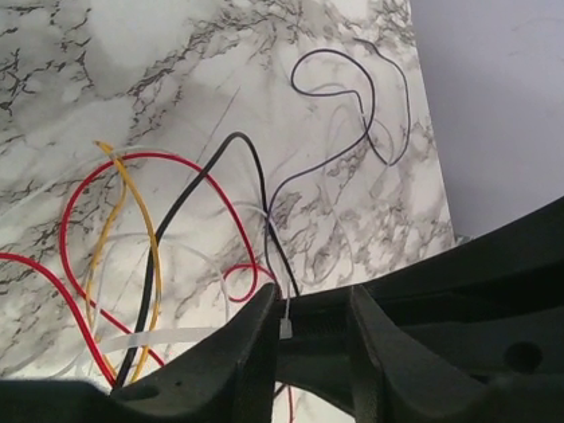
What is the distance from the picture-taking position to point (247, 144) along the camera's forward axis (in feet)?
1.06

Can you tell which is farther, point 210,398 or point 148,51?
point 148,51

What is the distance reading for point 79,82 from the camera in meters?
0.23

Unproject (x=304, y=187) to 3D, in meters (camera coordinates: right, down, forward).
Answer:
(0.016, -0.017, 0.372)

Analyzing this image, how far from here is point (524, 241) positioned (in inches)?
5.87

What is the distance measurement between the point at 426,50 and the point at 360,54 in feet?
0.77

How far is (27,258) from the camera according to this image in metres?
0.21

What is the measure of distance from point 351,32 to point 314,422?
1.028ft

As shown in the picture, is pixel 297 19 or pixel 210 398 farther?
pixel 297 19

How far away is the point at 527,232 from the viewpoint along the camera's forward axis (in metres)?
0.15

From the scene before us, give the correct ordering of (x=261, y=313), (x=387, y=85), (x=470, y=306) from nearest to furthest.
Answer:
(x=261, y=313) → (x=470, y=306) → (x=387, y=85)

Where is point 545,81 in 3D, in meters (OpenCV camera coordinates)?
(0.311, -0.154, 0.600)

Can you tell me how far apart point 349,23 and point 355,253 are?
19.4 cm

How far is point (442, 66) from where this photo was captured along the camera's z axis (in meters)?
0.65

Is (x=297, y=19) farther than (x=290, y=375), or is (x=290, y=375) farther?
(x=297, y=19)

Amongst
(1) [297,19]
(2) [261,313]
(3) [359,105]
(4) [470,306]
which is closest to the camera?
(2) [261,313]

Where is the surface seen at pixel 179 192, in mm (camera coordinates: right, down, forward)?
(-52, -10, 274)

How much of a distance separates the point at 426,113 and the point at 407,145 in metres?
0.08

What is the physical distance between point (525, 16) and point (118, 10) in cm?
50.2

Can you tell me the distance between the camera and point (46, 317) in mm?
211

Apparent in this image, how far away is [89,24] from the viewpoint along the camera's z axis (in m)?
0.24

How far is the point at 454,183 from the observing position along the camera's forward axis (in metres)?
0.70

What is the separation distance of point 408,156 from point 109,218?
1.206 feet
